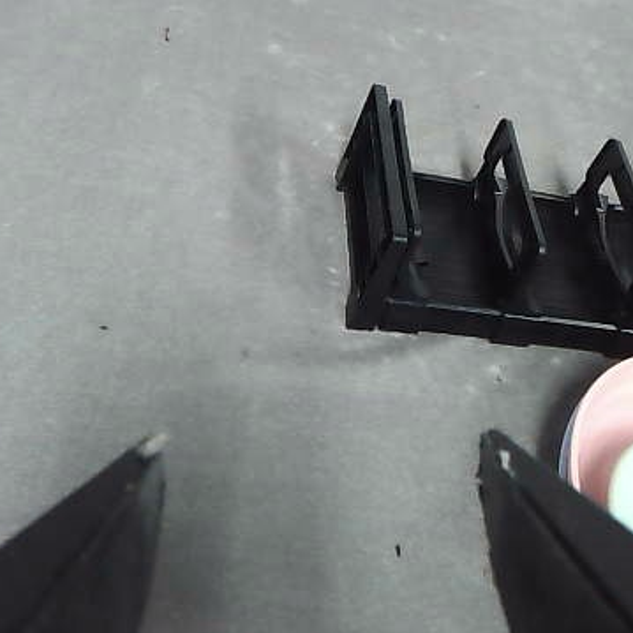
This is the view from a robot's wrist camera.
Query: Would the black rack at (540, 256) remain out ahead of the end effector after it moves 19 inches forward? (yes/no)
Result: no
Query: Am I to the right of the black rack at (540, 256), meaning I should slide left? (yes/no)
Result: no
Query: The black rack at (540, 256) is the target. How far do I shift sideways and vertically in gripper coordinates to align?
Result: 4.5 inches to the right, then 2.9 inches down
